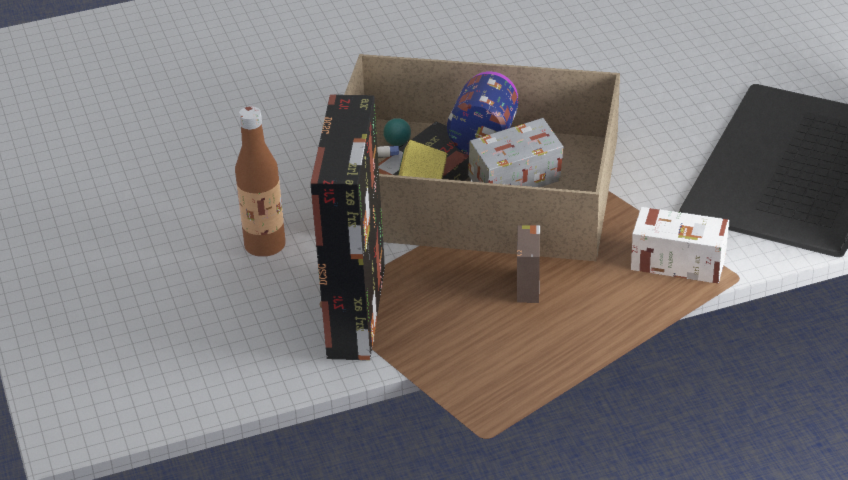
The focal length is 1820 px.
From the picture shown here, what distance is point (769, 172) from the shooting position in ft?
8.86

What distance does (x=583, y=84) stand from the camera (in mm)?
2743

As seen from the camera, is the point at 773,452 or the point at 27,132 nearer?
the point at 27,132

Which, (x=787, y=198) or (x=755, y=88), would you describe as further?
(x=755, y=88)

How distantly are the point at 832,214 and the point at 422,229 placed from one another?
59.1 cm

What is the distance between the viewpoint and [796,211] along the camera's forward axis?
2626mm

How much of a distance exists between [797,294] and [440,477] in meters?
0.84

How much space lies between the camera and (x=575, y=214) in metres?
2.53

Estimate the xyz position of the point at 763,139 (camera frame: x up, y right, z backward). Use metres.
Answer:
(0.153, 0.517, -2.765)

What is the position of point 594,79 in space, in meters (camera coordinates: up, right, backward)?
(0.242, 0.257, -2.734)

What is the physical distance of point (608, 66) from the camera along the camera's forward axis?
9.691ft

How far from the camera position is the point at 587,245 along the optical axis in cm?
255.7

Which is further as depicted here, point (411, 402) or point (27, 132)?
point (411, 402)

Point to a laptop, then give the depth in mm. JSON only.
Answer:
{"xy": [780, 171], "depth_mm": 2700}

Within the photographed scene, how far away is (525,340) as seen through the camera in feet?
8.04

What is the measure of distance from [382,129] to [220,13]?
45.9 cm

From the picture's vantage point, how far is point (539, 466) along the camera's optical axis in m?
3.20

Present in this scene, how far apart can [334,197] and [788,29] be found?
108.9 centimetres

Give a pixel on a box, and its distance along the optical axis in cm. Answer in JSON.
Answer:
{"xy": [528, 264], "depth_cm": 246.4}
